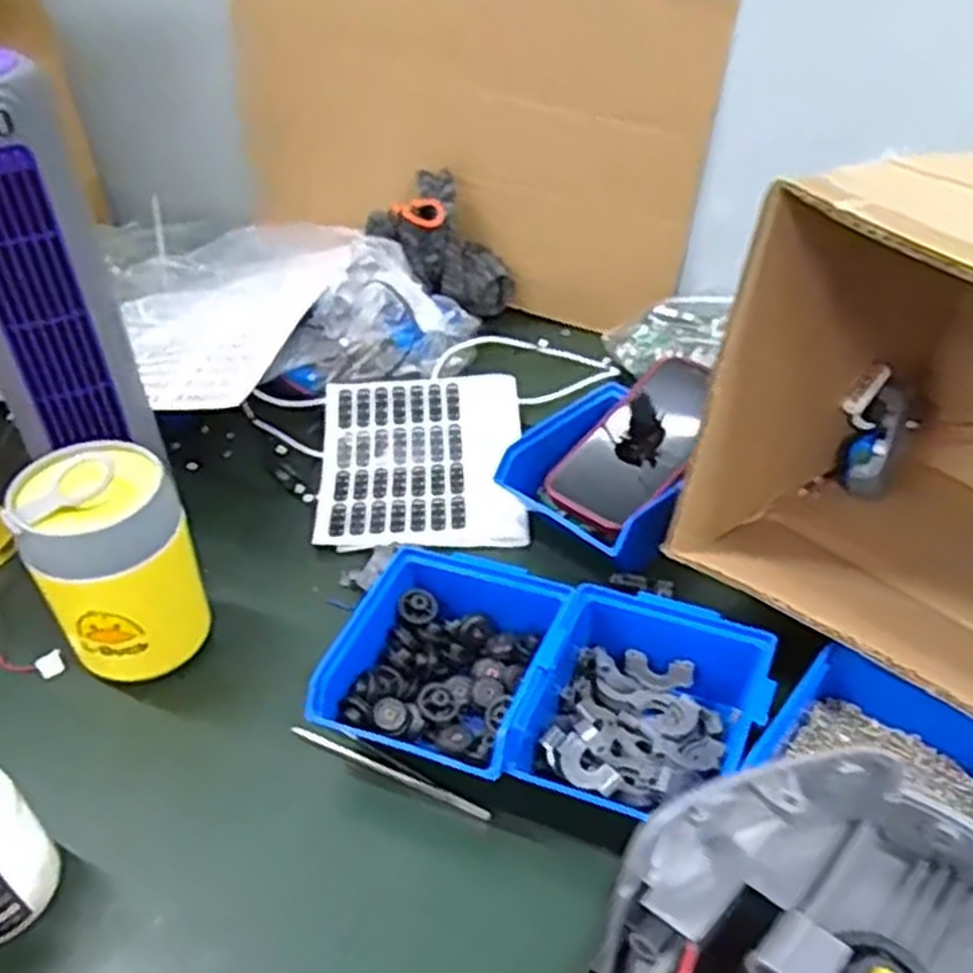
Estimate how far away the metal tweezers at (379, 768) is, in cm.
55.1
